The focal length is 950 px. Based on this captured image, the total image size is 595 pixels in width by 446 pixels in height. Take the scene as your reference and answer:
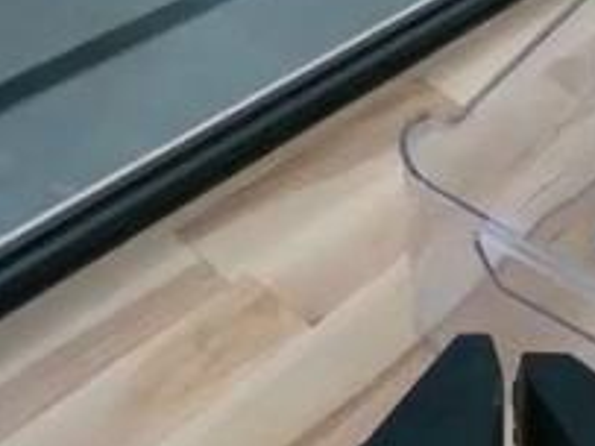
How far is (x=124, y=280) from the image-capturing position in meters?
0.444

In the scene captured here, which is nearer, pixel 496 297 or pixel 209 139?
pixel 496 297

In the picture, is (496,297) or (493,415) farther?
(496,297)

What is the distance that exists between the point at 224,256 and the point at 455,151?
0.137m

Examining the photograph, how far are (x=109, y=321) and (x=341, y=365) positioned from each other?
0.339ft

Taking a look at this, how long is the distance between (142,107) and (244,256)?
139.0 centimetres

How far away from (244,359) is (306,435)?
0.046 metres

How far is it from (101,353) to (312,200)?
125 millimetres

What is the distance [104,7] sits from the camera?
2.010 meters

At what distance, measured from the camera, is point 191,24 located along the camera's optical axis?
6.442 feet

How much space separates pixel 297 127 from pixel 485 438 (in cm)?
43.2

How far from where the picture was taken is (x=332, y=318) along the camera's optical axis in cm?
42.6

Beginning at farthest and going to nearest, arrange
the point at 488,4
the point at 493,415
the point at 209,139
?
1. the point at 488,4
2. the point at 209,139
3. the point at 493,415

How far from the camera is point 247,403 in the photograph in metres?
0.398

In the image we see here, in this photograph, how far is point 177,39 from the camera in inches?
75.88

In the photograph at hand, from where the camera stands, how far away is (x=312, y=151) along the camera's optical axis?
49.6 cm

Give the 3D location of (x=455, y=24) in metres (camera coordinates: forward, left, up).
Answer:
(0.558, -0.095, 0.118)

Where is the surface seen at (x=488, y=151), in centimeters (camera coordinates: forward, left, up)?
(49.9, -10.2, 3.8)

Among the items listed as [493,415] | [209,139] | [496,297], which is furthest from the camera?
[209,139]

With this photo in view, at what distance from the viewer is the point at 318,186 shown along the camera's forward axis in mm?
479

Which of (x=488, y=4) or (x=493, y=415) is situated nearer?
(x=493, y=415)

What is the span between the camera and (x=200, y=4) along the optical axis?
2010 millimetres

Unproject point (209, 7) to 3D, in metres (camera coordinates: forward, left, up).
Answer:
(2.001, 0.174, 0.445)
